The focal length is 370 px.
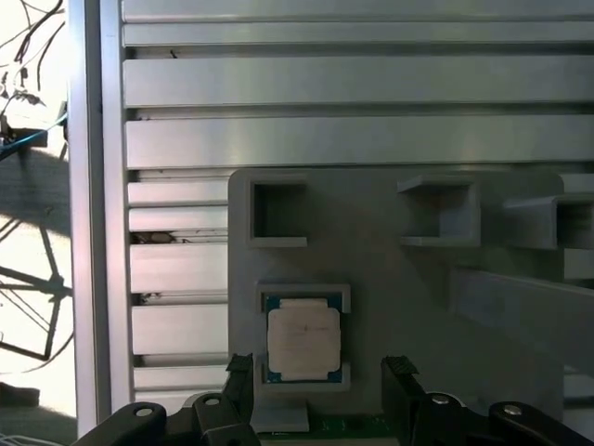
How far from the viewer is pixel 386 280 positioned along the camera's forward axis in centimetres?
23.4

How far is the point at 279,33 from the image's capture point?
23.8cm

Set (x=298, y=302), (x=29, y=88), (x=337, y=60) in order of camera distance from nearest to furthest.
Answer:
(x=298, y=302), (x=337, y=60), (x=29, y=88)

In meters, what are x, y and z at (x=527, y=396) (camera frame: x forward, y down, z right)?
(0.238, 0.110, 0.151)

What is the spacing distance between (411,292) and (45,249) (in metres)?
1.146

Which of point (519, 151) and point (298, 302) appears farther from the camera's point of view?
point (519, 151)

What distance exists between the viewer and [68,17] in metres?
0.234

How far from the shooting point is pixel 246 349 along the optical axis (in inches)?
9.03

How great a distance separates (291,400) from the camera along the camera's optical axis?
23.1 centimetres

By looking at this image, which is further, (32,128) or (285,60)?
(32,128)

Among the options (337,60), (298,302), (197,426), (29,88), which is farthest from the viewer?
(29,88)

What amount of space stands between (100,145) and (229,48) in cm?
10.5

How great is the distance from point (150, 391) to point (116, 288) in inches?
2.79

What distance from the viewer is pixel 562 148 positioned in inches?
9.59

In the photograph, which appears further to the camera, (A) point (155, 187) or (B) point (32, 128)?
(B) point (32, 128)

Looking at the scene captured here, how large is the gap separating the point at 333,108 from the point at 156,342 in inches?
7.51

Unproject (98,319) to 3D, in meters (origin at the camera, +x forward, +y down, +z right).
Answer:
(0.237, 0.059, -0.129)

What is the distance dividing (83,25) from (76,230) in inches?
5.19

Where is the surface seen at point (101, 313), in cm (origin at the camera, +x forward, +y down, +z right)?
(23.7, 5.6, -12.7)

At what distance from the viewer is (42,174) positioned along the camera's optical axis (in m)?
1.049

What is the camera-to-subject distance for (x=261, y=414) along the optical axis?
0.221 meters

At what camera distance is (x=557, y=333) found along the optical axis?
0.140 m

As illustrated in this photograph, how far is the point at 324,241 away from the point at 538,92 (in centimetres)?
17.6
